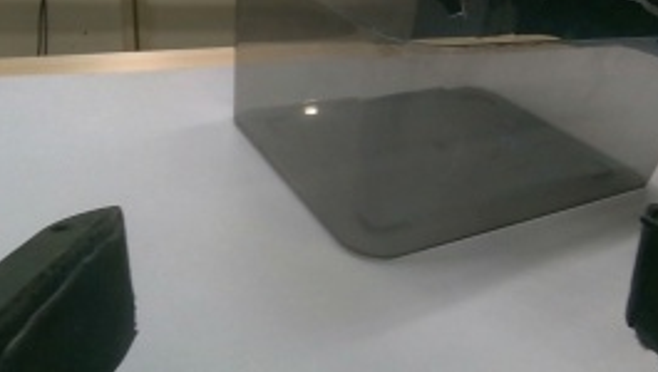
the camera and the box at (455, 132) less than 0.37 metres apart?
yes
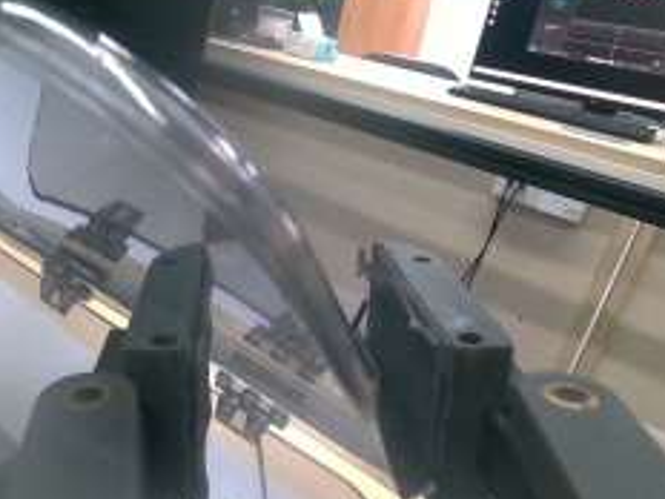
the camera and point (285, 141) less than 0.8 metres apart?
no
